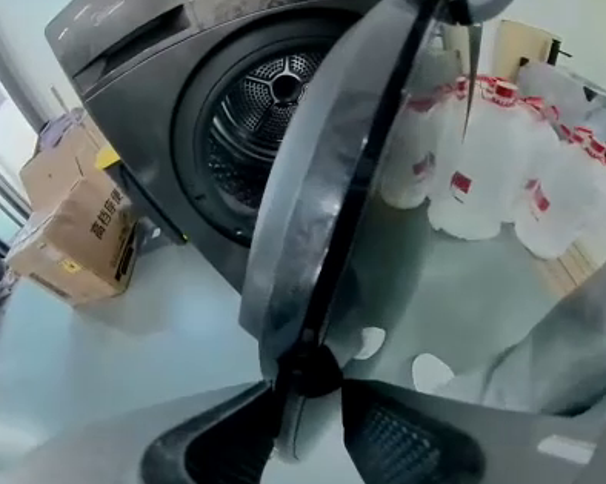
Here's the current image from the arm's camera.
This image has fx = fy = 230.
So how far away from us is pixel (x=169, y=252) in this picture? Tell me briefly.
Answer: About 107.4 cm.
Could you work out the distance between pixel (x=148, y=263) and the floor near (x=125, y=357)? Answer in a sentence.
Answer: My estimate is 48.2 cm.
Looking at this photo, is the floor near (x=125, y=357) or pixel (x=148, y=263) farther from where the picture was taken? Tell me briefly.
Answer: Pixel (x=148, y=263), by depth.
